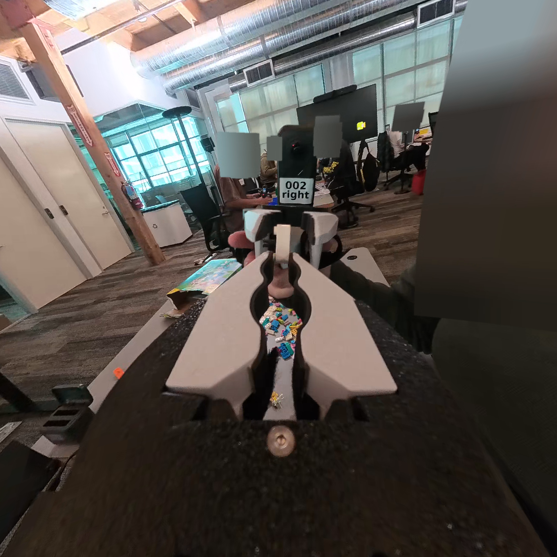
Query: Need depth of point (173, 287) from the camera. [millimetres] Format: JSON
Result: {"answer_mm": 2800}
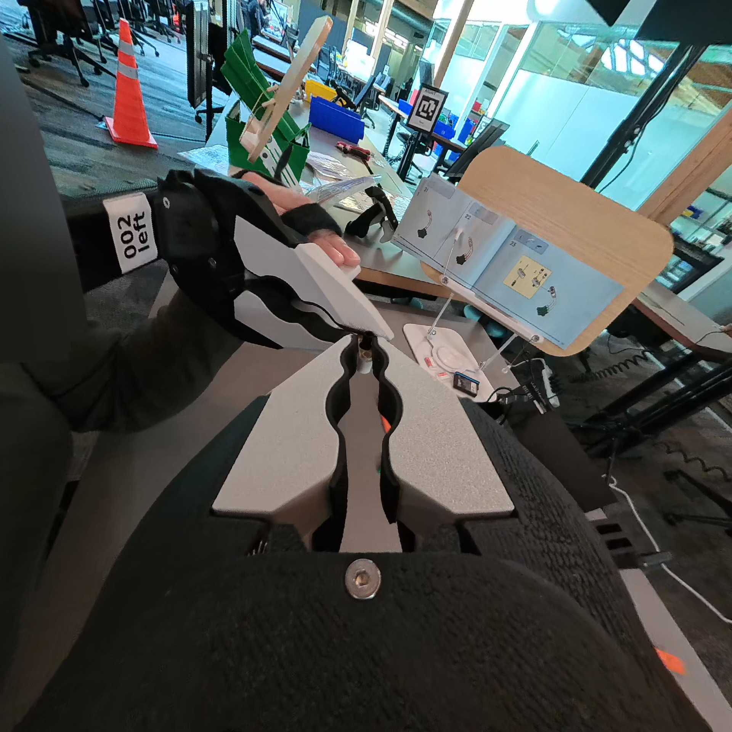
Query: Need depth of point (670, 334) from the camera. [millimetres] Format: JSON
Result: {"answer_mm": 1312}
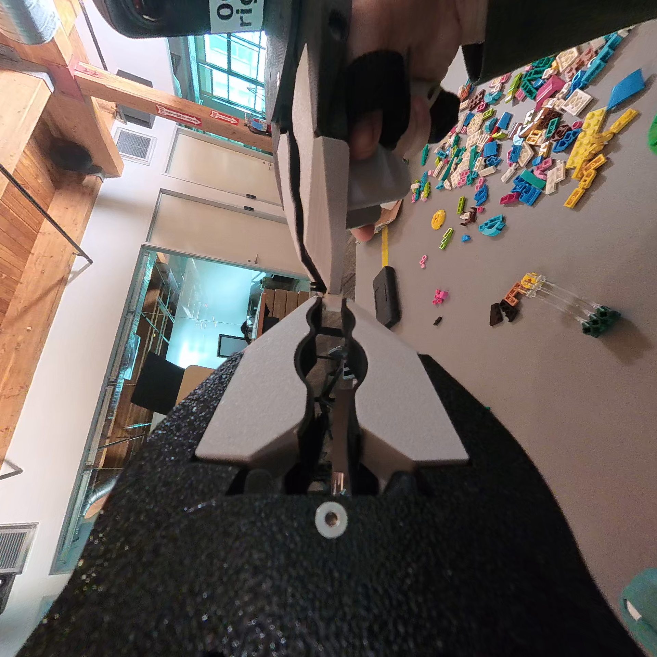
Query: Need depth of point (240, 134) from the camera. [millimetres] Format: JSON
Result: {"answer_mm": 3237}
